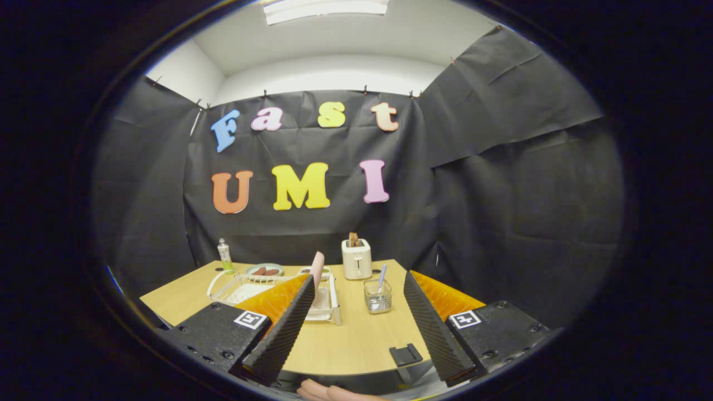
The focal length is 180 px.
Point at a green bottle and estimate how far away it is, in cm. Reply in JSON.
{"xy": [225, 256], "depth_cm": 67.8}
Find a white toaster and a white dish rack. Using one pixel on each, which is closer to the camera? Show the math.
White toaster: pixel (356, 259), depth: about 74.1 cm
White dish rack: pixel (239, 286), depth: about 53.5 cm
Depths: 53.5 < 74.1
Answer: white dish rack
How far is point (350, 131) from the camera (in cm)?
112.4
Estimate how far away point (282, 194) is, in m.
1.027
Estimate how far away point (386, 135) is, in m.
1.168
